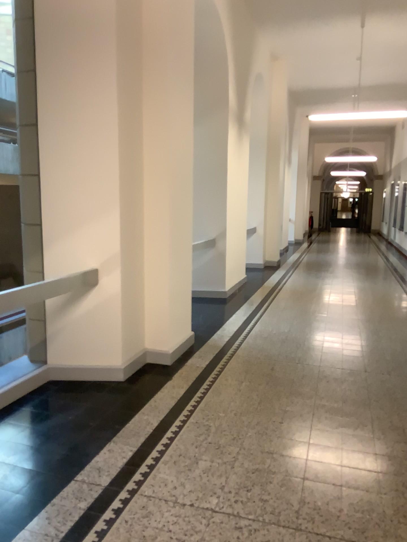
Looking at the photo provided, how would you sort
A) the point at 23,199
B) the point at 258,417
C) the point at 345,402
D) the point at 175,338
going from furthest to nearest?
the point at 175,338 > the point at 23,199 > the point at 345,402 > the point at 258,417

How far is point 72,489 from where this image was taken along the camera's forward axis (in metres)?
2.35

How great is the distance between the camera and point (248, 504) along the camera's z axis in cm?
226

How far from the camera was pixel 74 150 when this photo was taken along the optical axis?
11.6ft

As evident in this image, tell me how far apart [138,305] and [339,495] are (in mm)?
2273

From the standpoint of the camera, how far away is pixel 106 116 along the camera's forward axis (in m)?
3.49

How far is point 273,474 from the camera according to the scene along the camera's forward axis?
2.52 m

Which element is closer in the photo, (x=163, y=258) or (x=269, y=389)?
(x=269, y=389)

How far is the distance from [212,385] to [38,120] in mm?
2529

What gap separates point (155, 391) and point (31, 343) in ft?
3.65

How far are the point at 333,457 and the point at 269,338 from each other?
2.28m

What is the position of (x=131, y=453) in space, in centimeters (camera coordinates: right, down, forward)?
(-44, 110, 269)

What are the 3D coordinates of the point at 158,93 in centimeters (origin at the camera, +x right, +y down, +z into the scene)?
(-40, -156, 397)

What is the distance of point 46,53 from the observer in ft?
11.2

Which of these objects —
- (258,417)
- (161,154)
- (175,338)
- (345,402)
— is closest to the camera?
(258,417)

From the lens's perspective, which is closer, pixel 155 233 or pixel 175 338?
pixel 155 233

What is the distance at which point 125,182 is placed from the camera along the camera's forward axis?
3.69 meters

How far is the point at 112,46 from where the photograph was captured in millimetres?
3416

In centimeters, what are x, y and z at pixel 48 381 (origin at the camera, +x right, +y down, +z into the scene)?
(-129, 93, 372)

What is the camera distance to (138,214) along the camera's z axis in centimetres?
390

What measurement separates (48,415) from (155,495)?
1.19 m

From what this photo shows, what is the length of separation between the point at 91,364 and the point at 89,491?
60.5 inches

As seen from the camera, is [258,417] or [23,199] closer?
[258,417]
